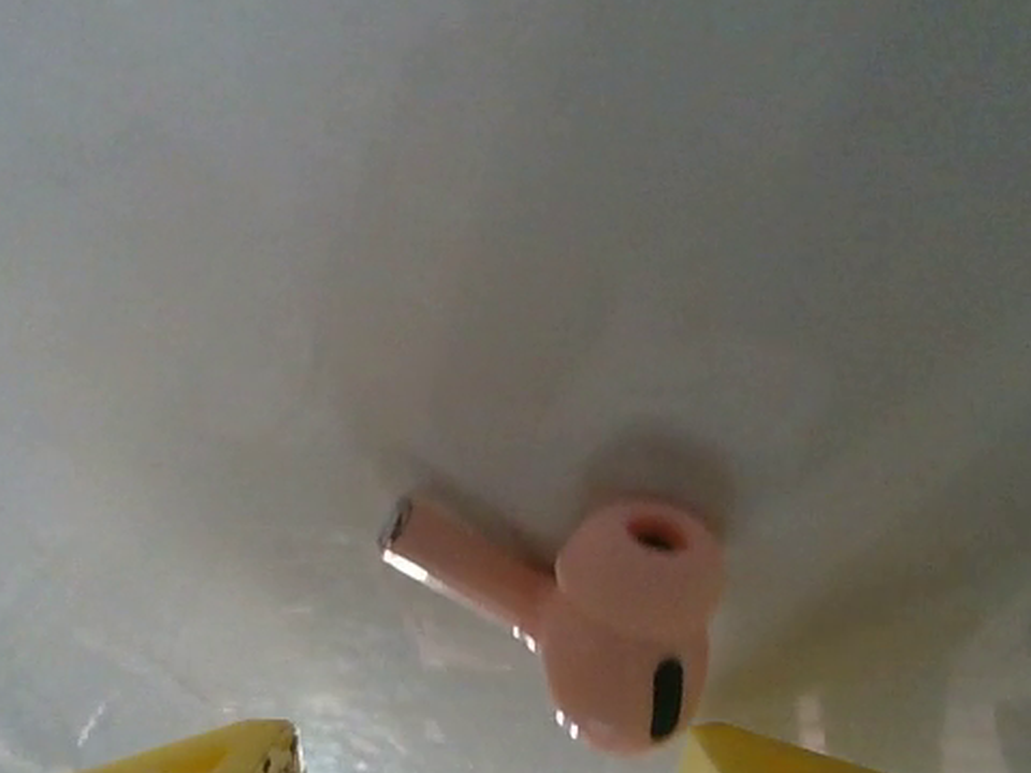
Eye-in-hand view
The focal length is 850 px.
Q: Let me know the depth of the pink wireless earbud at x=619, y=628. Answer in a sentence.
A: The distance between the lens and the pink wireless earbud at x=619, y=628 is 2.7in.
